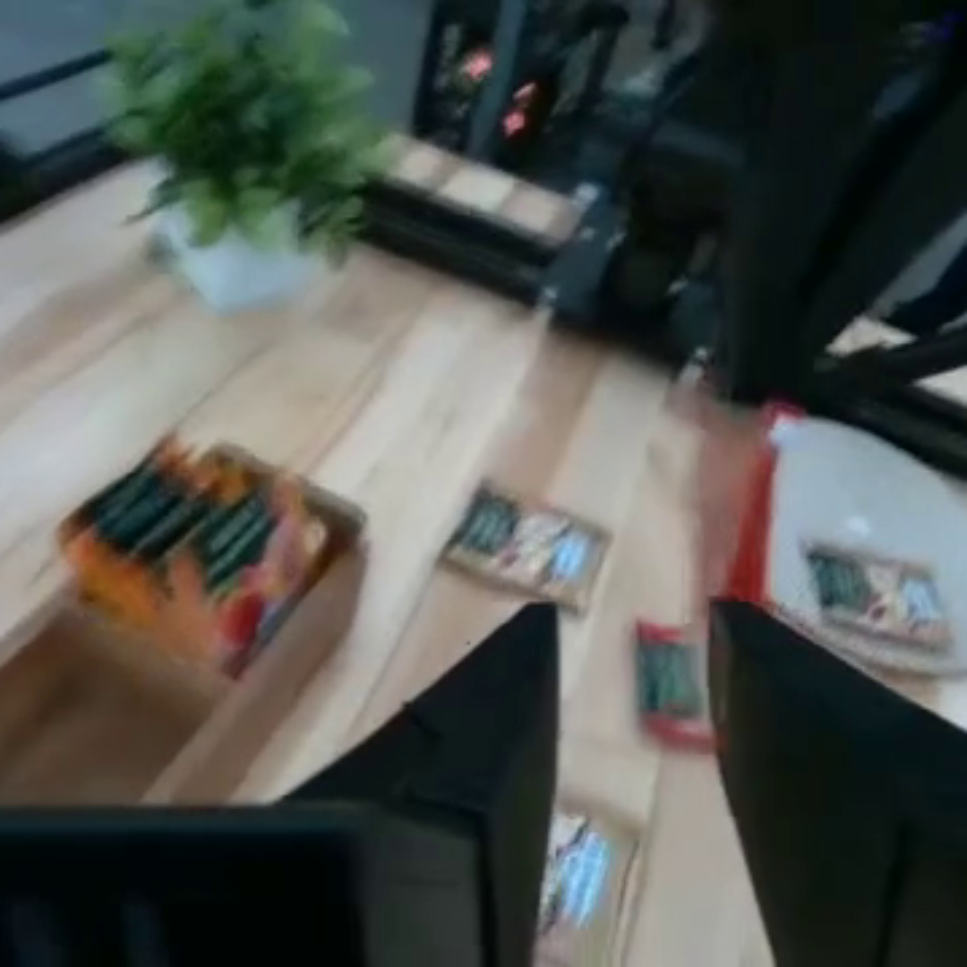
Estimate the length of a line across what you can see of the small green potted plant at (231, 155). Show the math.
True size ≈ 11.9 cm
Endpoints: (150, 194), (357, 97)
Apparent size = √((357 - 150)² + (194 - 97)²) = 229 px
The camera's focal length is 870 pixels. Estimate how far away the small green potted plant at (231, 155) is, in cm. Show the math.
Distance from the camera = focal length × true size / apparent size = 870 × 11.9 / 229 = 45.2 cm
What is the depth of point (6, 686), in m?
0.284
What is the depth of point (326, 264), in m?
0.575
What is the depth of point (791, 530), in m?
0.493
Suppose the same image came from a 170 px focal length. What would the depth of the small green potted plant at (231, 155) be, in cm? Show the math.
Distance from the camera = focal length × true size / apparent size = 170 × 11.9 / 229 = 8.8 cm
